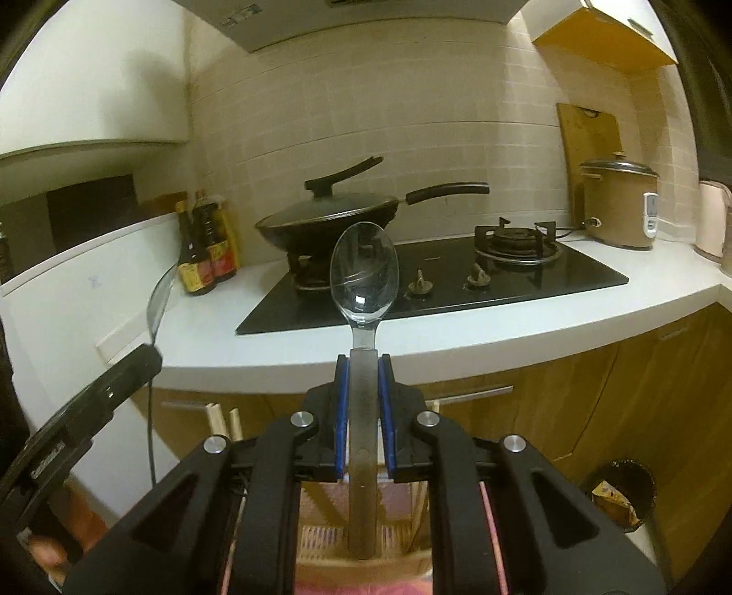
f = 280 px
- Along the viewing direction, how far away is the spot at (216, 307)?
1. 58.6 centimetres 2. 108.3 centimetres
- 1
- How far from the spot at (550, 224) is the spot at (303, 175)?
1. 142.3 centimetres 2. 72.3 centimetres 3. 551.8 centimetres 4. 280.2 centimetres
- 2
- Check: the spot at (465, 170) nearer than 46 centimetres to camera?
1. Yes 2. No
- 2
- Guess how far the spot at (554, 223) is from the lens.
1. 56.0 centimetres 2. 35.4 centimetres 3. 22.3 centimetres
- 1
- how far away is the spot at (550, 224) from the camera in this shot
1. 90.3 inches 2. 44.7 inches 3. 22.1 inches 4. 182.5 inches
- 3
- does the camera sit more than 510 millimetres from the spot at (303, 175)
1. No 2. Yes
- 2
